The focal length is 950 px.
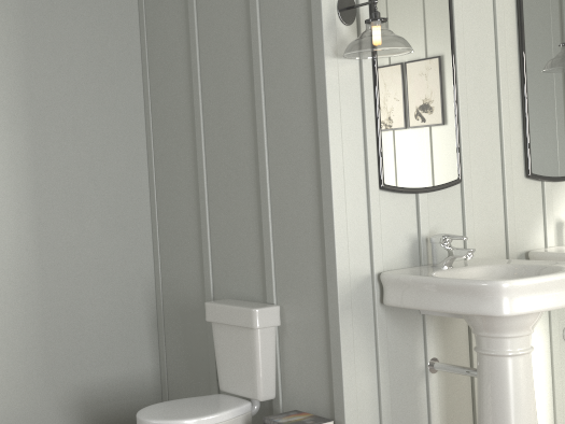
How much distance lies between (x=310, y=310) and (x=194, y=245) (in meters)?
0.74

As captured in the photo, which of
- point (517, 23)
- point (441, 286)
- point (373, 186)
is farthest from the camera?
point (517, 23)

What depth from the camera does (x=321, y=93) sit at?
323 cm

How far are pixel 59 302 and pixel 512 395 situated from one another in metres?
1.80

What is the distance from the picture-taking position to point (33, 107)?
3.79 metres

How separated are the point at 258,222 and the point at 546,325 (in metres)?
1.28

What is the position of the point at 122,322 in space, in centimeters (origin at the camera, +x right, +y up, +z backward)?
(-69, -47, -405)

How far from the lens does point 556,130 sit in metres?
3.98

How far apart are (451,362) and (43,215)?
1.70m

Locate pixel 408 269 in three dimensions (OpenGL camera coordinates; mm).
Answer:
(439, -202, -3411)

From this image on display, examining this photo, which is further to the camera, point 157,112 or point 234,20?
point 157,112

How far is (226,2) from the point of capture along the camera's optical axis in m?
3.62

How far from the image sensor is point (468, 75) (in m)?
3.67

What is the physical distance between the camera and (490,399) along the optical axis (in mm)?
3231

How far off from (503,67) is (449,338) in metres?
1.07

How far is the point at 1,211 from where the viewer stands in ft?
12.1

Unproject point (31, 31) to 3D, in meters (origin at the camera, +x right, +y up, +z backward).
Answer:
(-1.02, 0.73, -3.78)

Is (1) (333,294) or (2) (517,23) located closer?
(1) (333,294)

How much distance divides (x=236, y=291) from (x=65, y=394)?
86cm

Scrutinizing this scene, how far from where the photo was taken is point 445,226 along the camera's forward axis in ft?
11.8

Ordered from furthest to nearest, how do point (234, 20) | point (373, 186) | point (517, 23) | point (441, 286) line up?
point (517, 23) > point (234, 20) > point (373, 186) > point (441, 286)

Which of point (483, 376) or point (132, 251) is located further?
point (132, 251)

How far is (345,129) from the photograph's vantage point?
3.27 metres
